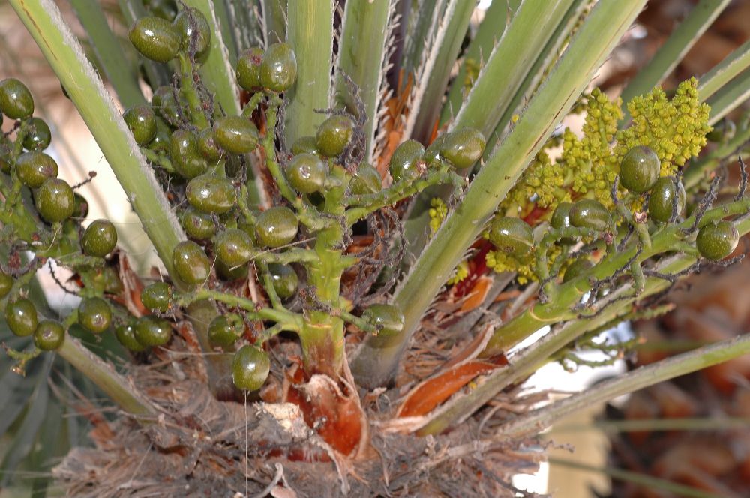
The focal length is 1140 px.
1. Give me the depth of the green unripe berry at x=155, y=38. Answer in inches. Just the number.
14.7
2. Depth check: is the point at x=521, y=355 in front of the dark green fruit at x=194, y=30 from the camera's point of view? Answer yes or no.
no
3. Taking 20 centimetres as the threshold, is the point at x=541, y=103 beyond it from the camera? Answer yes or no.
yes
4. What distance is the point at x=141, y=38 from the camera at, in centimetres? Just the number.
37.2
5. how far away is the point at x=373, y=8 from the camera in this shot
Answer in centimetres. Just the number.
42.2
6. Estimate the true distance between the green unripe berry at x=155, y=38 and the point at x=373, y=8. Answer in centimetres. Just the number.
8.8
